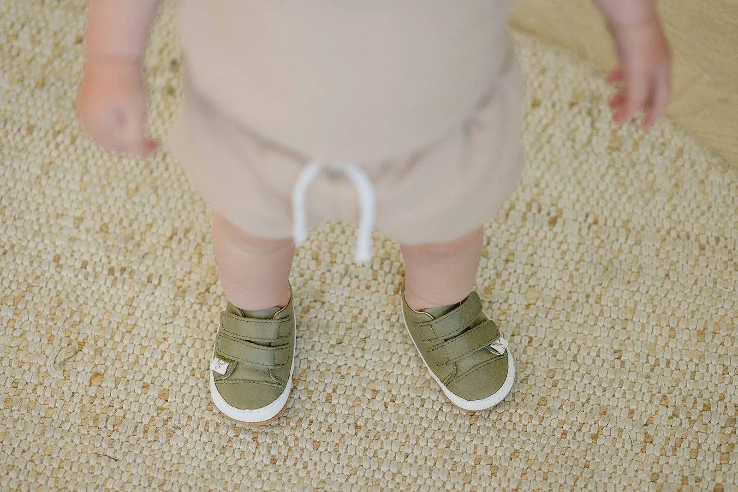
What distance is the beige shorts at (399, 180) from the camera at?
24.8 in.
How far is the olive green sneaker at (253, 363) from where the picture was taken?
32.9 in.
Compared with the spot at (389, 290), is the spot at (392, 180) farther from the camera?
No.
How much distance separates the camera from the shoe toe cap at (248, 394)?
32.8 in.
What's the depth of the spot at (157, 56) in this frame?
39.7 in.
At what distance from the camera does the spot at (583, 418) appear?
34.2 in.
